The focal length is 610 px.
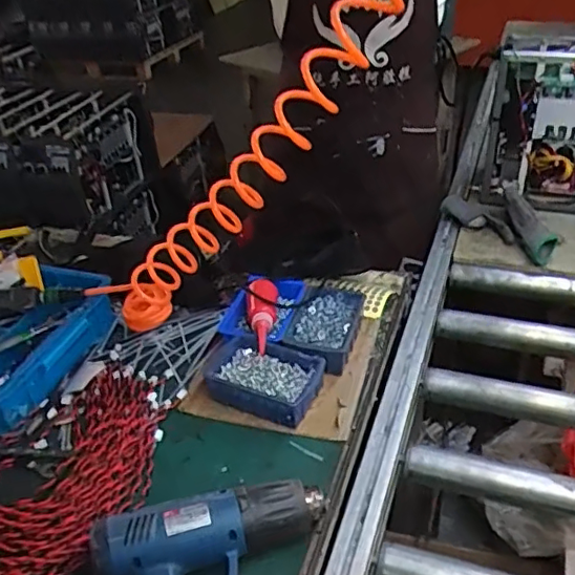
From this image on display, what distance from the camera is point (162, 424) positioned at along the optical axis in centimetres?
81.1

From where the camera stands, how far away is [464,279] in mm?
1150

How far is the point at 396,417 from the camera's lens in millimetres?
830

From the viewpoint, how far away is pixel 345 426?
2.584 feet

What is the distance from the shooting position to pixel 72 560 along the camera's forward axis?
2.145 ft

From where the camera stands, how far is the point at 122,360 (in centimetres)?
93.7

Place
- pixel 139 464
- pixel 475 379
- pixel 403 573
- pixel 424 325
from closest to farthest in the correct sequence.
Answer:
pixel 403 573 → pixel 139 464 → pixel 475 379 → pixel 424 325

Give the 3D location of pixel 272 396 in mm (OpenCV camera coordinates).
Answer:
(-20, 142, 805)

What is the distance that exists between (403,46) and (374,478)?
780 millimetres

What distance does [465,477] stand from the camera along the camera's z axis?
0.775 metres

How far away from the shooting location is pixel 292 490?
648 mm

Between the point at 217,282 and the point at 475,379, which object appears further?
the point at 217,282

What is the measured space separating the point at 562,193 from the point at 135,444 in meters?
1.020

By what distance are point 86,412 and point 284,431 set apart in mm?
274

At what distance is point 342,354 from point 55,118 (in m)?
1.655

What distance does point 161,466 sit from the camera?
0.775 metres

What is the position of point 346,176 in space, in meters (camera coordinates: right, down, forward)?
(0.115, -0.214, 1.186)

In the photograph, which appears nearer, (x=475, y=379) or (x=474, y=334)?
(x=475, y=379)

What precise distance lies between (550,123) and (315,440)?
2.824 ft

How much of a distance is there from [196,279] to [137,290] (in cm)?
16.0

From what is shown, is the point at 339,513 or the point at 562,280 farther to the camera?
the point at 562,280

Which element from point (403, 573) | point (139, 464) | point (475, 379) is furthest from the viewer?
point (475, 379)

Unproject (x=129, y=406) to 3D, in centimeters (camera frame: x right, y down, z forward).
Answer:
(-21.5, 16.2, 83.5)
